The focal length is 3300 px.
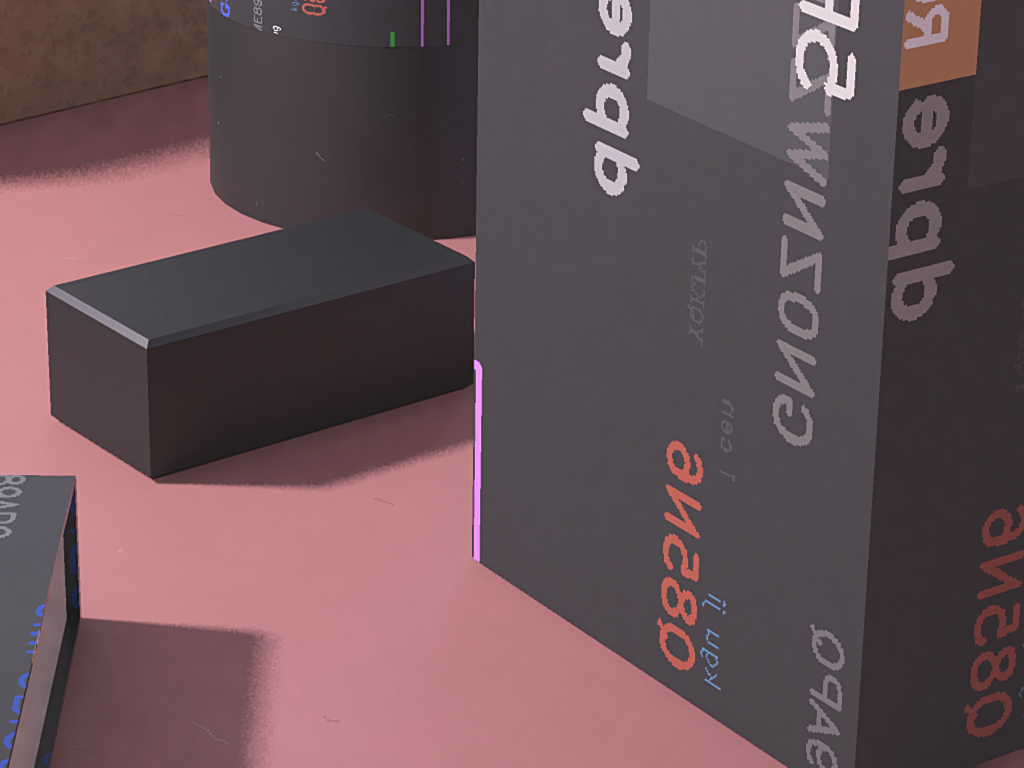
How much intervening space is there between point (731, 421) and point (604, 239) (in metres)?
0.035

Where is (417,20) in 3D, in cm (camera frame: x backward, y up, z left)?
(-63.3, 7.0, 1.8)

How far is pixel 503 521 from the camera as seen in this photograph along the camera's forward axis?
51.0 centimetres

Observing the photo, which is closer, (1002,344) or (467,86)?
(1002,344)

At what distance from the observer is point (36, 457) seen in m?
0.554

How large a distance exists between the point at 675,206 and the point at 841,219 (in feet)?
0.118

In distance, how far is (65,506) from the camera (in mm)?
480

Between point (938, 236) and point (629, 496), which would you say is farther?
point (629, 496)

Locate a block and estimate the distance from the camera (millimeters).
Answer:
(259, 340), 550 millimeters

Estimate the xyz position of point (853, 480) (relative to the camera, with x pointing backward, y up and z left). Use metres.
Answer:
(-0.434, -0.013, -0.045)

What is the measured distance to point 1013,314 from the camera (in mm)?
436

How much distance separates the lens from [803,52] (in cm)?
42.4

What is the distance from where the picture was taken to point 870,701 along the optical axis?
445 mm

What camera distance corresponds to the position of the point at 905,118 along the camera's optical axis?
41.2cm

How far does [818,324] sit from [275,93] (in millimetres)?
235

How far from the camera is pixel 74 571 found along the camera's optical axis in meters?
0.495

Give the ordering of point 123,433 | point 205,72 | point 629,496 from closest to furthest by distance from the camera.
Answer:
point 629,496, point 123,433, point 205,72

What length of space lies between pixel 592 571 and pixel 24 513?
0.276ft
